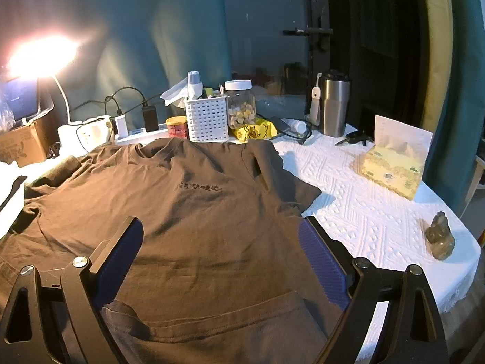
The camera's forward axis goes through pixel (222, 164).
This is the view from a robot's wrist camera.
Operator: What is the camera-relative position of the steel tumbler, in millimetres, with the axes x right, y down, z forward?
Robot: (282, -128, 459)
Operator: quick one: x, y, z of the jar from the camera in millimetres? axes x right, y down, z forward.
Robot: (46, -129, 484)
